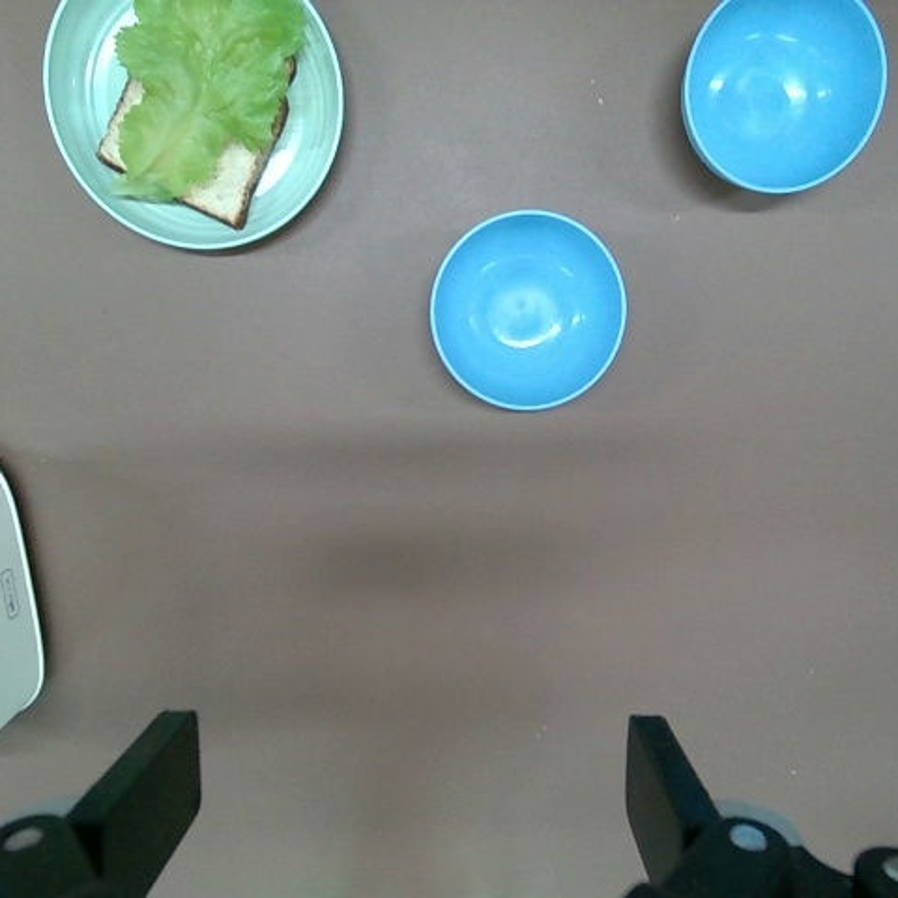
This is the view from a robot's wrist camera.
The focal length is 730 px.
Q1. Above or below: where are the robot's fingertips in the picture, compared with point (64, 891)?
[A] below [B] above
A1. [B] above

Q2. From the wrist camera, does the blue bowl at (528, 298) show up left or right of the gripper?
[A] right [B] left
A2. [A] right

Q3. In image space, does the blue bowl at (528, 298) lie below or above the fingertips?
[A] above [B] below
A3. [A] above

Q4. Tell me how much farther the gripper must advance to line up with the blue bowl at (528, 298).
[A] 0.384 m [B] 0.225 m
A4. [A] 0.384 m

